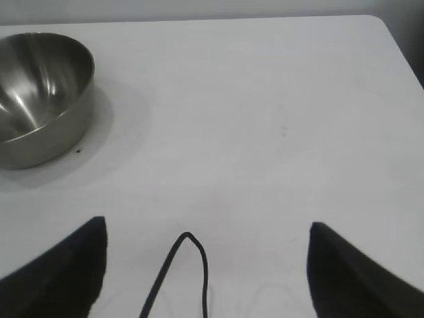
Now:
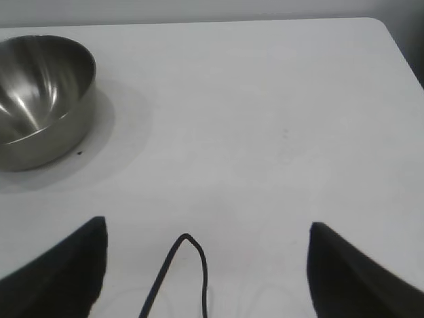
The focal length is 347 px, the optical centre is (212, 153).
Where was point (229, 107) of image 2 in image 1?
[229, 105]
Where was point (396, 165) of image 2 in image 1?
[396, 164]
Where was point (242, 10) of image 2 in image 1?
[242, 8]
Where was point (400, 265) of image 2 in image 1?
[401, 264]
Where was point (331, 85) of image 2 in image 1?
[331, 84]
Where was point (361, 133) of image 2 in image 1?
[361, 131]
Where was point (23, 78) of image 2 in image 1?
[22, 76]
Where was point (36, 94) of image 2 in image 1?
[35, 92]
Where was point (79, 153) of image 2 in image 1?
[78, 151]
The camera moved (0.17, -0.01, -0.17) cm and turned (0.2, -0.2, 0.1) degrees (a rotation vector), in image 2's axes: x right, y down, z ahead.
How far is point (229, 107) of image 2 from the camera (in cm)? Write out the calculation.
Match in image 1: (229, 105)
Lens distortion: small
Corrected for the turn = (229, 105) rotated by (-0.2, 0.2, -0.1) degrees = (230, 106)
Shift in x = 230 − 229 = 1 px, too small to triangulate
Estimated depth ≈ 47.5 cm
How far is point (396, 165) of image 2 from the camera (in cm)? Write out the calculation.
Match in image 1: (396, 164)
Lens distortion: small
Corrected for the turn = (396, 164) rotated by (-0.2, 0.2, -0.1) degrees = (398, 165)
Shift in x = 398 − 396 = 2 px, too small to triangulate
Estimated depth ≈ 39.1 cm
